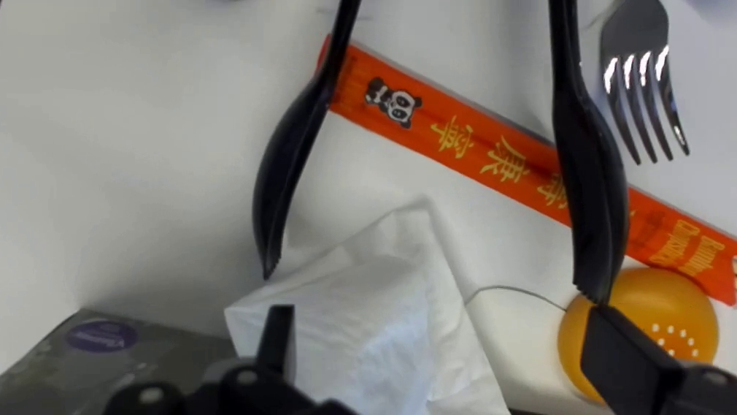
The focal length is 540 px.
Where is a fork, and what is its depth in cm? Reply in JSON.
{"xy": [633, 39], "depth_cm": 22.2}
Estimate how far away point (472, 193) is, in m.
0.246
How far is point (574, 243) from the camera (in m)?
0.233
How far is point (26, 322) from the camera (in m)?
0.271
